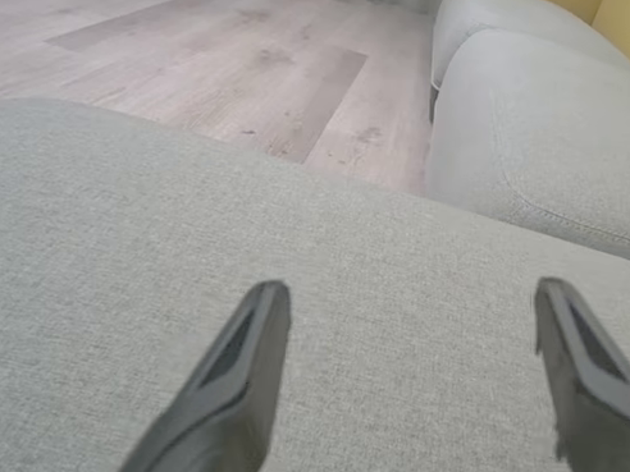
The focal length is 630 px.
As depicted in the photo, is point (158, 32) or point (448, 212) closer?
point (448, 212)

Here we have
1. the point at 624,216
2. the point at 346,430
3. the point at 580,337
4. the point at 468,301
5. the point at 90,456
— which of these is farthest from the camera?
the point at 624,216

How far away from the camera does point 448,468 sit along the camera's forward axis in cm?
24.8

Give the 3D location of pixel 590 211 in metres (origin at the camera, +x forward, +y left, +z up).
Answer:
(0.644, -0.299, 0.027)

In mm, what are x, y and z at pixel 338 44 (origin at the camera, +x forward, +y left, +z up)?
(2436, -97, 740)

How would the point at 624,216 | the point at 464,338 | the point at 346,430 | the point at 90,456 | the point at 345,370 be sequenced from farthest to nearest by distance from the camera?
the point at 624,216
the point at 464,338
the point at 345,370
the point at 346,430
the point at 90,456

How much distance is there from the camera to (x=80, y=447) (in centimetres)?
23.2

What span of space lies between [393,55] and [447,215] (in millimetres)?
2188

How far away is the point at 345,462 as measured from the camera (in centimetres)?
24.3

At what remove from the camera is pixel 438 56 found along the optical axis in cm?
189.2

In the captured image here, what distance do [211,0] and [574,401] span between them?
264.2 centimetres

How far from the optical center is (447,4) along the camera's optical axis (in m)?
2.286

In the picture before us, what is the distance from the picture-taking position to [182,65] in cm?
176.9

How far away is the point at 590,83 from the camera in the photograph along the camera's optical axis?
1121mm

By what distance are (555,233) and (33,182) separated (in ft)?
1.609

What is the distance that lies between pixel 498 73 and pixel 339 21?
6.073ft

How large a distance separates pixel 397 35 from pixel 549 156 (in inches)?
89.94

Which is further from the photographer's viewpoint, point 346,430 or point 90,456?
point 346,430

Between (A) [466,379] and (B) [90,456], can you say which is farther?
(A) [466,379]

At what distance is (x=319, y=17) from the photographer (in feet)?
9.053

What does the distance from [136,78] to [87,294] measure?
4.613ft

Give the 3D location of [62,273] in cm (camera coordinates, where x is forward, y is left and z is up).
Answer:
(31.2, 11.7, -1.8)

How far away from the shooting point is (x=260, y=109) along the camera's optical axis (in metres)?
1.629
